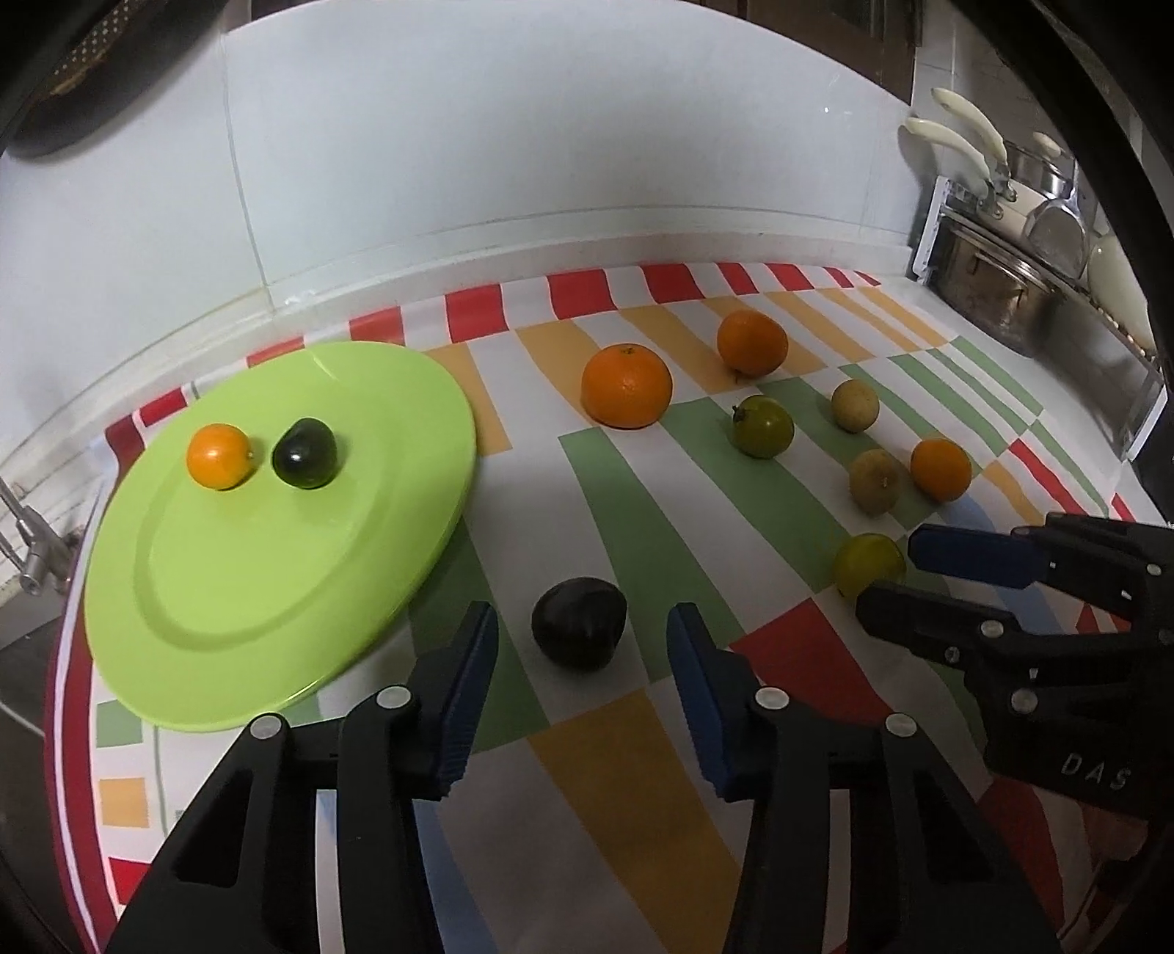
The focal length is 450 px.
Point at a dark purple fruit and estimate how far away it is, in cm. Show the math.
Pixel: (578, 622)
Edge pixels: (559, 665), (596, 578)
Apparent size = √((596 − 559)² + (665 − 578)²) = 95 px
Physical size ≈ 2.7 cm
Depth = focal length × physical size ÷ apparent size = 450 × 2.7 ÷ 95 = 12.8 cm
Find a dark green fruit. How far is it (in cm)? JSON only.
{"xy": [305, 453], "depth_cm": 15.8}
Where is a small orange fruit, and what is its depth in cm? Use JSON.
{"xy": [219, 456], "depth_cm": 15.7}
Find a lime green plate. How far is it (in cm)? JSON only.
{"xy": [221, 602], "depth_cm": 13.2}
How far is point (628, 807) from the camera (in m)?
0.101
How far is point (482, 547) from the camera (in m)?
0.160
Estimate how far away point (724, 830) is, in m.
0.095
